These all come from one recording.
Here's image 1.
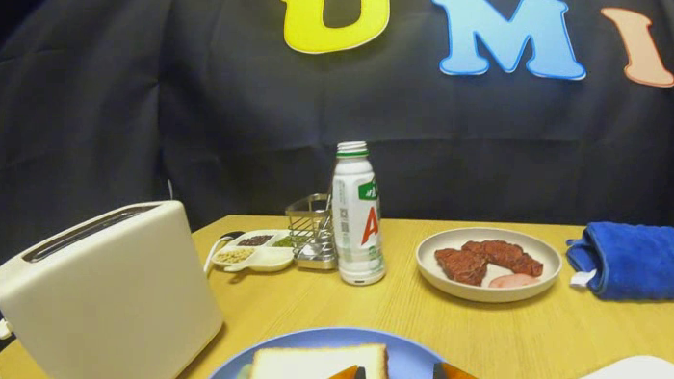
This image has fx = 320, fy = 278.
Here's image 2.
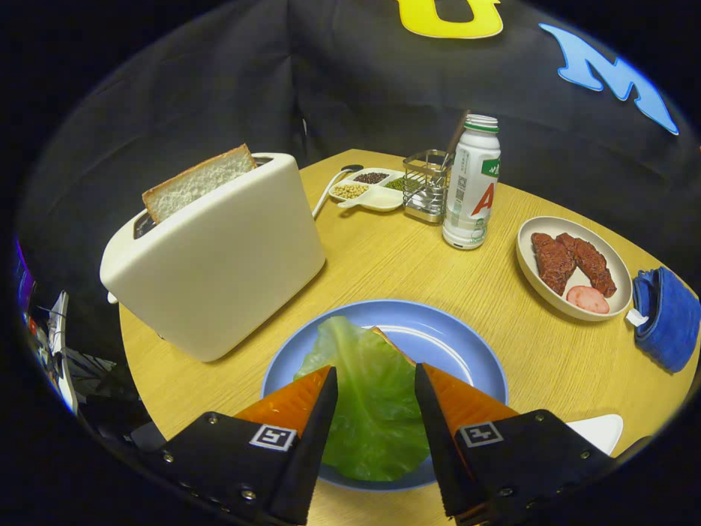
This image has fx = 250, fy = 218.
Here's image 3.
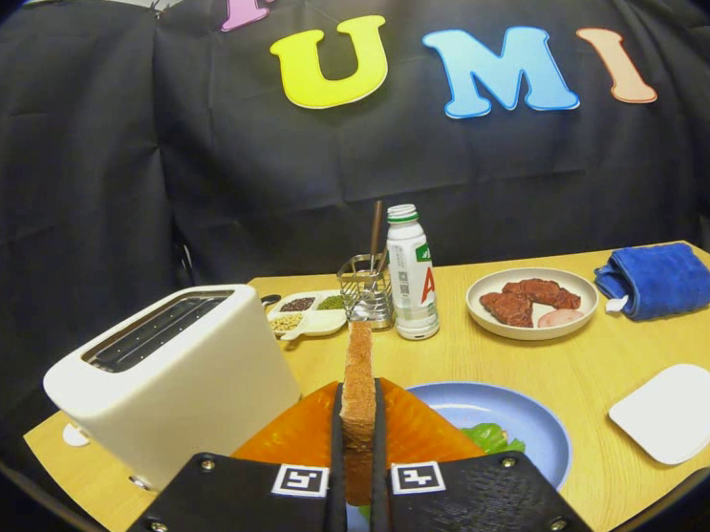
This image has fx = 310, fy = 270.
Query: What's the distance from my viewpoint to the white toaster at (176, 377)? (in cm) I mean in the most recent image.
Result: 16.5 centimetres
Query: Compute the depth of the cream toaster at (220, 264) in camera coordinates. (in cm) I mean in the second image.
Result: 19.4 centimetres
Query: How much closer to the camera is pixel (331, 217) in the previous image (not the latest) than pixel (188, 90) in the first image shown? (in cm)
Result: 43.1 centimetres
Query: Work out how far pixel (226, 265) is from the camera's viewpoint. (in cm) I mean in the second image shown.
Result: 20.0 centimetres
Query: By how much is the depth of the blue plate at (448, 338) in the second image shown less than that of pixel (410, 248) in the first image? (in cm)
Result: 30.8 centimetres
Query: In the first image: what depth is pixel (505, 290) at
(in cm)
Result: 30.1 centimetres
